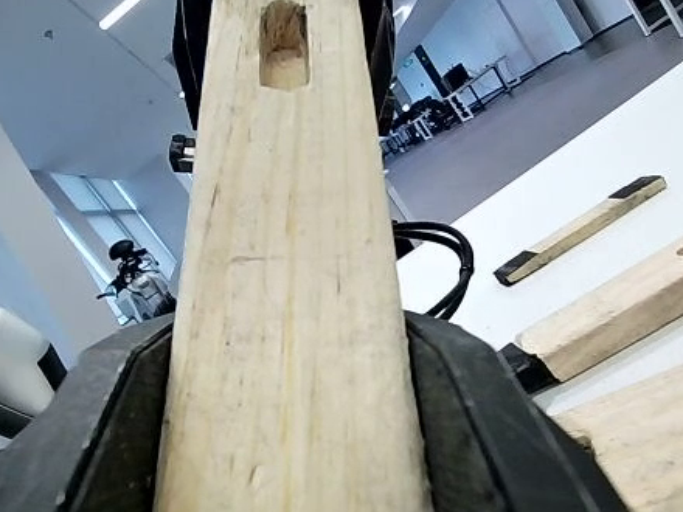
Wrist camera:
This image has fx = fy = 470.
Operator: The spot at 544,307: less than 20 cm from camera?
Robot: no
Operator: Depth to the spot at 360,186, please.
Robot: That's 10.0 cm.
Operator: Can you tell how far the spot at 233,166 is from the camera?
Robot: I'd say 10.0 cm.
Operator: Tell me if the spot at 287,478 is beyond 10 cm from the camera.
Robot: no
Operator: Find the distance between the spot at 497,332 and the camera.
Robot: Looks like 35.7 cm.
